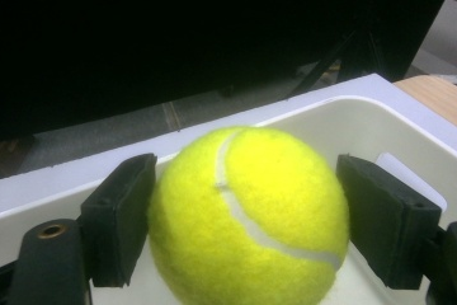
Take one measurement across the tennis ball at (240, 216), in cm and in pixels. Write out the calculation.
Physical span ≈ 6.0 cm
Endpoints: (149, 216), (348, 216)
Span in pixels = 348 − 149 = 199 px
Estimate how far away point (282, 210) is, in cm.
7.3
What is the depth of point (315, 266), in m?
0.074
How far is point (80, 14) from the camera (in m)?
0.868
